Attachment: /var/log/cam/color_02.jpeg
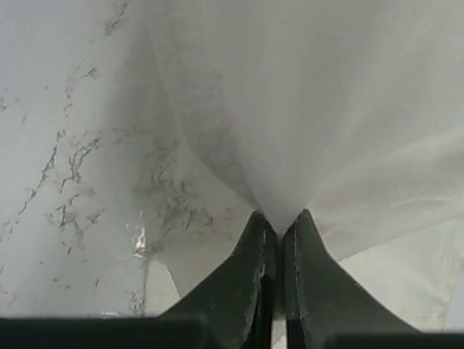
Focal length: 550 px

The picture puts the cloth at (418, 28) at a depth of 24.4 centimetres.
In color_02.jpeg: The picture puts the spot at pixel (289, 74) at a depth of 23.6 centimetres.
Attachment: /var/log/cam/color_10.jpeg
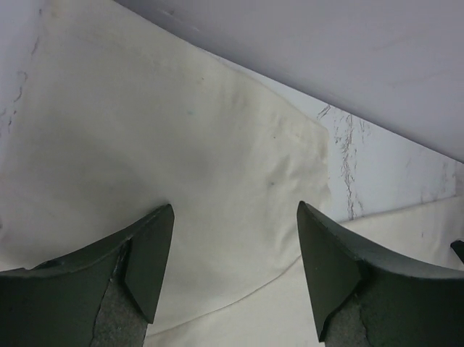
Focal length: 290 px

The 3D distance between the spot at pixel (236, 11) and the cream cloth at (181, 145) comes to 7.0 centimetres.
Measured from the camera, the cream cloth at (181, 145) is 15.2 centimetres away.
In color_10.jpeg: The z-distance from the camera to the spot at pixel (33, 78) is 11.3 centimetres.
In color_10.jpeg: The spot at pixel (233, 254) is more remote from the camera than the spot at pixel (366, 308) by 10.9 centimetres.
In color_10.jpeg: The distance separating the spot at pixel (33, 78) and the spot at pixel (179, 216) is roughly 9.0 centimetres.
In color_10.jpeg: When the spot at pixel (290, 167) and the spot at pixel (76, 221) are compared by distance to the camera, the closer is the spot at pixel (76, 221).
